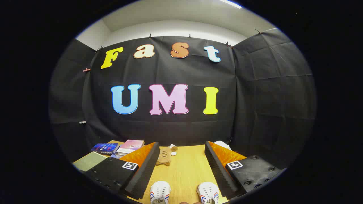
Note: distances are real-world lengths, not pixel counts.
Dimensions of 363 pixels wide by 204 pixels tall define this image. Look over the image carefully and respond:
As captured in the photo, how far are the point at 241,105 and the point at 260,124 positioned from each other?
0.33 metres

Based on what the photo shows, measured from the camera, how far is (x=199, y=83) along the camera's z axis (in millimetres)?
840

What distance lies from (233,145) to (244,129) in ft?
0.92

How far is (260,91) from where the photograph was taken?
63.6cm

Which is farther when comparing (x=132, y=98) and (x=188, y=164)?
(x=132, y=98)

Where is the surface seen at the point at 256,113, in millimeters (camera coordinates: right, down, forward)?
(686, 91, 682)

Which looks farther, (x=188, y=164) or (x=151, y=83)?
(x=151, y=83)

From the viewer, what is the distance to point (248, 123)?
2.516 feet

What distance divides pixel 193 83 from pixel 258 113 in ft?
2.31

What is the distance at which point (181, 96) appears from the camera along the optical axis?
2.687 ft

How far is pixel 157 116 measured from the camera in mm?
799

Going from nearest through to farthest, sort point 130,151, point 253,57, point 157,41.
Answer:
point 130,151
point 253,57
point 157,41

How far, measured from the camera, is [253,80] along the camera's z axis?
0.70 meters

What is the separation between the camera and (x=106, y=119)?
743mm

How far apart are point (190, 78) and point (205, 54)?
375mm

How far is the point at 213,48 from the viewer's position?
843 millimetres

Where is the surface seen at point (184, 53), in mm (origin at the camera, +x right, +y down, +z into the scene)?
(14, -602, 798)
